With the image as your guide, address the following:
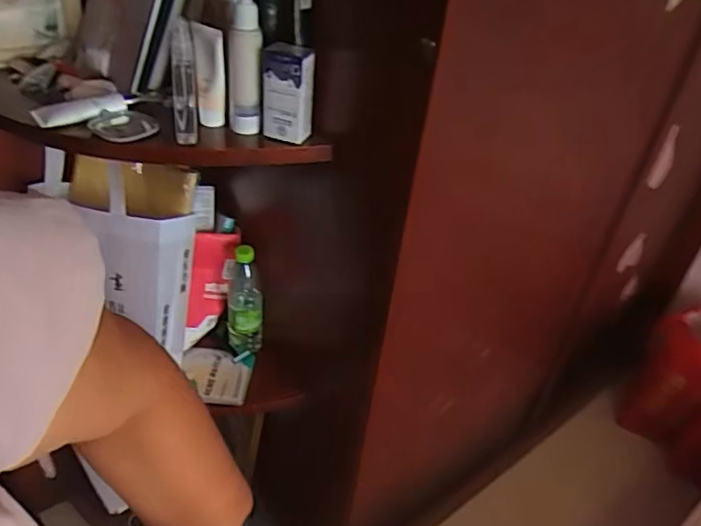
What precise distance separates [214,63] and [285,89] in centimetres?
9.4

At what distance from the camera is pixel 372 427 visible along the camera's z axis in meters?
1.034

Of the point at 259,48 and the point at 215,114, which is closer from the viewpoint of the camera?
the point at 259,48

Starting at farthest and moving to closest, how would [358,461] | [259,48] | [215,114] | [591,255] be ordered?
[591,255] → [358,461] → [215,114] → [259,48]

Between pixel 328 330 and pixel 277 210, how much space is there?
9.79 inches

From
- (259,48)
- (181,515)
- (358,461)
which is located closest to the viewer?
(181,515)

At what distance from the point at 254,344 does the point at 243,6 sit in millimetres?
633

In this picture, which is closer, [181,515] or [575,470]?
[181,515]

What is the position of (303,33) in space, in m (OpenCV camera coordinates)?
(-0.059, -0.287, 0.712)

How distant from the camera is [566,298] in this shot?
1.233 metres

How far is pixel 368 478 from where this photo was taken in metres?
1.099

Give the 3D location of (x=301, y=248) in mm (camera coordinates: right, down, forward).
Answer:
(-92, -26, 1055)

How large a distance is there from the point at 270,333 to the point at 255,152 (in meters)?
0.479

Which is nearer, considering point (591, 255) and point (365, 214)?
point (365, 214)

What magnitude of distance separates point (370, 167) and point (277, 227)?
9.29 inches

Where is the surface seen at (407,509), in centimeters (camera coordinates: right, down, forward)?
(12.4, 53.6, 123.1)

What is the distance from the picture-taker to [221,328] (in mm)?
1107

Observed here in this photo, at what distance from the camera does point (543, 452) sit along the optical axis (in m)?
1.893

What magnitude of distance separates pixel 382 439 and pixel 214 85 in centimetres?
69.1

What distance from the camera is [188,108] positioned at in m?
0.686

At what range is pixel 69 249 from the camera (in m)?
0.204

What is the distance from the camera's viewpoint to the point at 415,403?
41.84 inches

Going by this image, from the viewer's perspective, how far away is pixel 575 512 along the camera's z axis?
5.948 ft
